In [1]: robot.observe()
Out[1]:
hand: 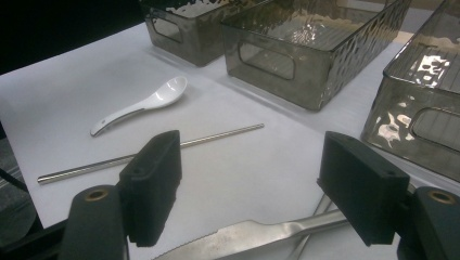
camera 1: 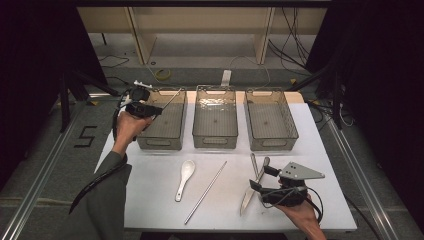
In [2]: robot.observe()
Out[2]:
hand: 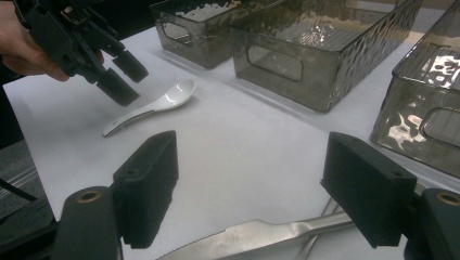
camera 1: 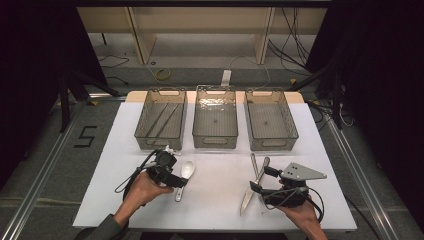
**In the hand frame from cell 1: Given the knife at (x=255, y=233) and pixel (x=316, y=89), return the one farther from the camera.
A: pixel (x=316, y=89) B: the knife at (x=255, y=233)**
A

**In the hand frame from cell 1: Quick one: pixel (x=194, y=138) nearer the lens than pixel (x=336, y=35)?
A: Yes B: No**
A

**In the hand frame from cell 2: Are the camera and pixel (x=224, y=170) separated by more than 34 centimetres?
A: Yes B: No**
B

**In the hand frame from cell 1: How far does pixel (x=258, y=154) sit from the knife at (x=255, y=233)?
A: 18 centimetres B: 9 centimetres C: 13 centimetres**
B

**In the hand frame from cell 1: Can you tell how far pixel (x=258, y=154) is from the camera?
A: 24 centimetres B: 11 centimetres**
A

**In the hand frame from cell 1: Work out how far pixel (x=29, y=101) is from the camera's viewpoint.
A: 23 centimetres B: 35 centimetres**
B

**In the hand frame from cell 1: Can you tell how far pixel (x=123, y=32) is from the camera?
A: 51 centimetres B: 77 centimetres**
A

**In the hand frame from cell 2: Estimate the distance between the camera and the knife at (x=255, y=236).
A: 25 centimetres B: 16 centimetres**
B

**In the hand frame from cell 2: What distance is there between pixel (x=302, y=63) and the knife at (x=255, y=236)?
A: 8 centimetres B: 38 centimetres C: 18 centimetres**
C

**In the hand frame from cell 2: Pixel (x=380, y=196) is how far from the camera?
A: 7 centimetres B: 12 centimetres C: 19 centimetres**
A

